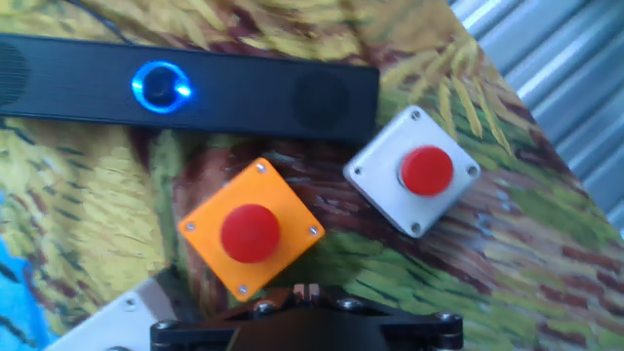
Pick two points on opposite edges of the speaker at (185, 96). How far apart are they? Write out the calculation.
Real size ~ 5.6 cm
Opposite edges: (183, 127), (190, 51)
Size in pixels = sqrt((190 - 183)**2 + (127 - 51)**2) = 76 px
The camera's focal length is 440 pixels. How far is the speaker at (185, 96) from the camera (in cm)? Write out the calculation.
Depth = focal length * real size / size in pixels = 440 * 5.6 / 76 = 32.4 cm
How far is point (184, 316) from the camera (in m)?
0.34
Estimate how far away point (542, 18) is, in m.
0.40
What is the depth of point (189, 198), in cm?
37.4
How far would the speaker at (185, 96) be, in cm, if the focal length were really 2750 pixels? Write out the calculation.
Depth = focal length * real size / size in pixels = 2750 * 5.6 / 76 = 202.6 cm
